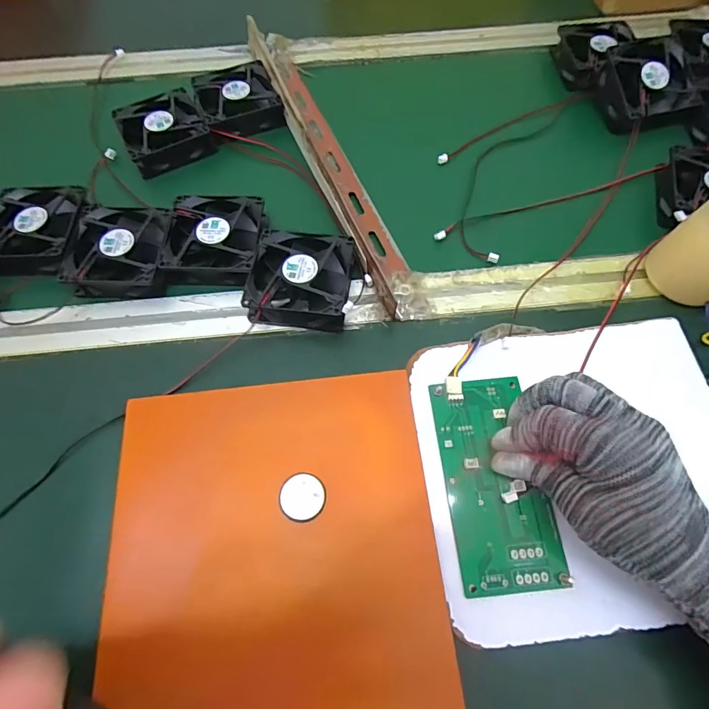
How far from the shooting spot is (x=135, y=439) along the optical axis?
0.918ft

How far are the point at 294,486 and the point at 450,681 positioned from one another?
13.7 cm

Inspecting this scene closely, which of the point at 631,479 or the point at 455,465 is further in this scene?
the point at 455,465

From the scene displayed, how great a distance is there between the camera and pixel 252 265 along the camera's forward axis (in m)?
0.342

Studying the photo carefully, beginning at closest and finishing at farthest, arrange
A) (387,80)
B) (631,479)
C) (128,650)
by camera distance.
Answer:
(631,479) < (128,650) < (387,80)

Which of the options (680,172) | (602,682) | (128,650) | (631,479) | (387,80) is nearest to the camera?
(631,479)

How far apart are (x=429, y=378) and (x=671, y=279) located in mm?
217

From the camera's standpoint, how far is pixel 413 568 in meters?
0.253

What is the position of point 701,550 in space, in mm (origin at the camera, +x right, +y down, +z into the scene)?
(168, 95, 203)

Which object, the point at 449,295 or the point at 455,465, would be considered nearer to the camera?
the point at 455,465

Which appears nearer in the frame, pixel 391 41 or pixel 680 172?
pixel 680 172

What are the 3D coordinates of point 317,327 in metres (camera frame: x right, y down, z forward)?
(-0.030, -0.022, 0.339)

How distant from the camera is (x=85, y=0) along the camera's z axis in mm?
626

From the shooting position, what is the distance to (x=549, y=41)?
47.6cm

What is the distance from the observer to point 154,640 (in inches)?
9.37

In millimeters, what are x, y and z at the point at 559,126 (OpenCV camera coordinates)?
(216, -241, 440)

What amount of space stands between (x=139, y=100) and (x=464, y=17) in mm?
460

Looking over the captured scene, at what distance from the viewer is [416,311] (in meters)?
0.346

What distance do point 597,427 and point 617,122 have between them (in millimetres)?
372

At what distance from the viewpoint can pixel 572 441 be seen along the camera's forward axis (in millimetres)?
224

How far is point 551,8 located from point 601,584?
2.273 feet

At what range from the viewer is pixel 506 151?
0.440 meters

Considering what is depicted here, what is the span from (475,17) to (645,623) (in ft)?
2.360
